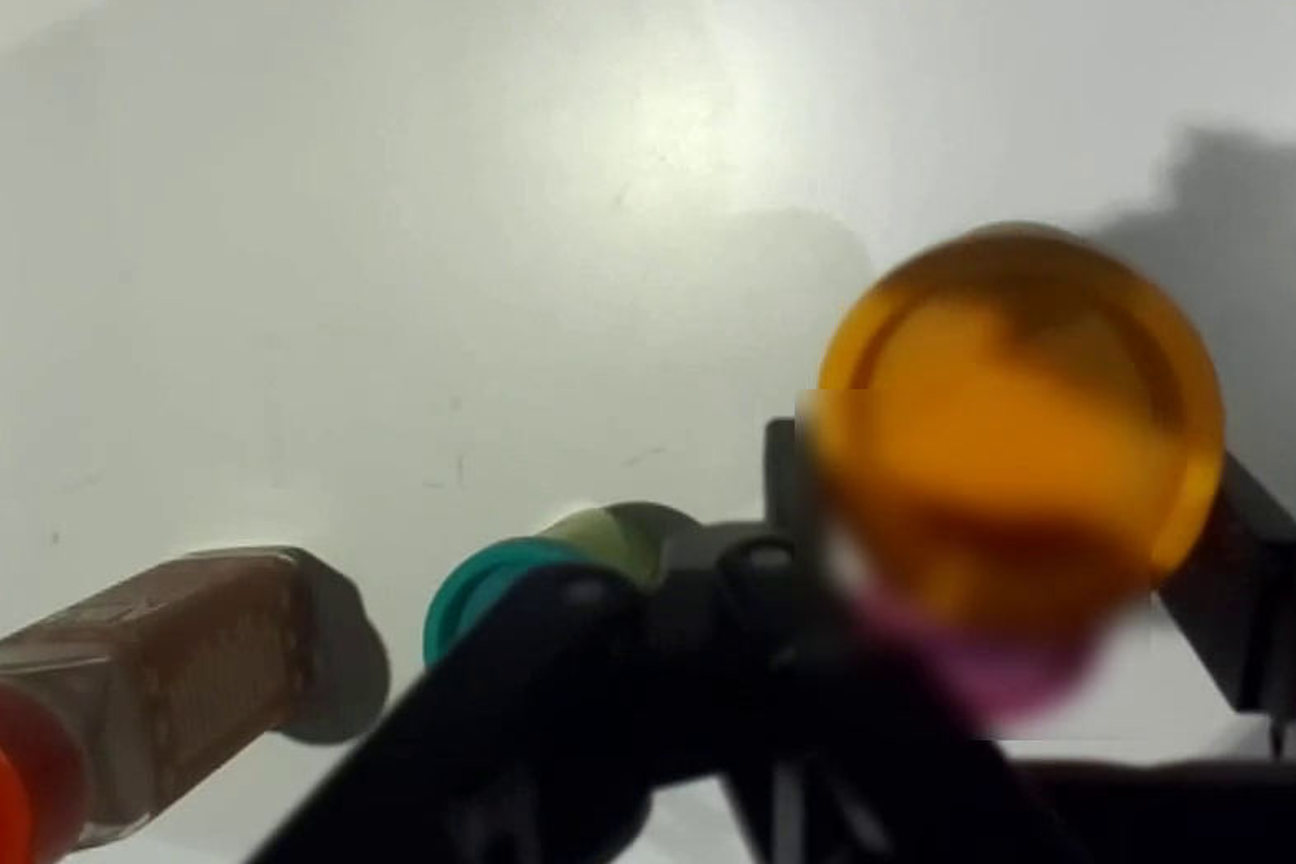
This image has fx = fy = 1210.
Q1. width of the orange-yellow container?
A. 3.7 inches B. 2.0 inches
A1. B

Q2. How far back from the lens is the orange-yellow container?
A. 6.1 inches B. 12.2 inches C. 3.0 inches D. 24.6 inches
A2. A

